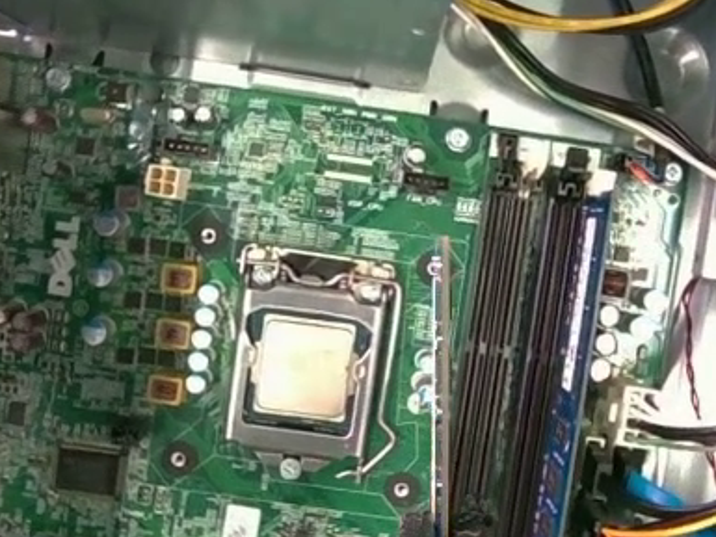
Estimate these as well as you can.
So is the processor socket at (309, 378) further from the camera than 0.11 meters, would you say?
yep
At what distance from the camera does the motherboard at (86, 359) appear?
That's 0.249 meters.
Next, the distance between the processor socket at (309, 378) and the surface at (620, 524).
They're about 0.106 meters apart.
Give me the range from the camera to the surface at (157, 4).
Depth: 0.188 meters.
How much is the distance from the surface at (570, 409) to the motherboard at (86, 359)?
Roughly 0.157 meters in a straight line.
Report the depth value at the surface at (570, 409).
That's 0.219 meters.
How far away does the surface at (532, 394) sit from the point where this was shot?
0.240 meters from the camera.
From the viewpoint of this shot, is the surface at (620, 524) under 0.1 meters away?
nope
